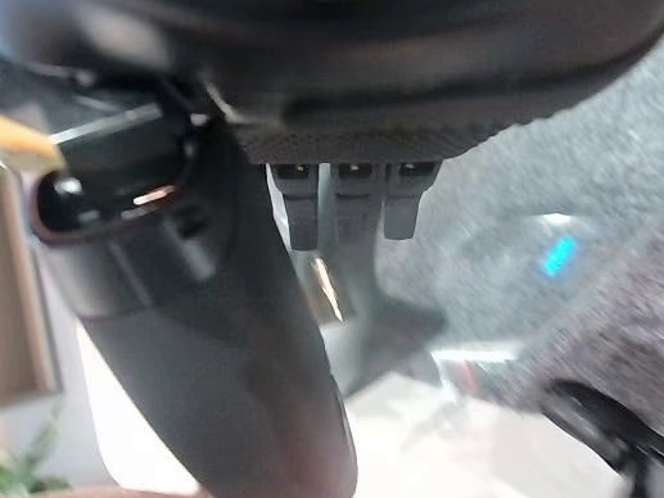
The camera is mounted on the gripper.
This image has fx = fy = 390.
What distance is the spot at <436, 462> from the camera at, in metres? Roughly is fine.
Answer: About 0.70 metres from the camera.
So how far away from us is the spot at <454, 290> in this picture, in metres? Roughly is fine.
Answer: 0.63 metres, roughly.
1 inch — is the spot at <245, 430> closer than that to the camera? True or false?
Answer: False
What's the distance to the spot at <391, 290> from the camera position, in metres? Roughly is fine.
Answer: The spot at <391, 290> sits about 0.70 metres away.
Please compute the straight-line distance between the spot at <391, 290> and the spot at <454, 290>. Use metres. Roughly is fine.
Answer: Best guess: 0.12 metres.
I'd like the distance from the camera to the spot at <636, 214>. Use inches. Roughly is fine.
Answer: Depth: 20 inches.
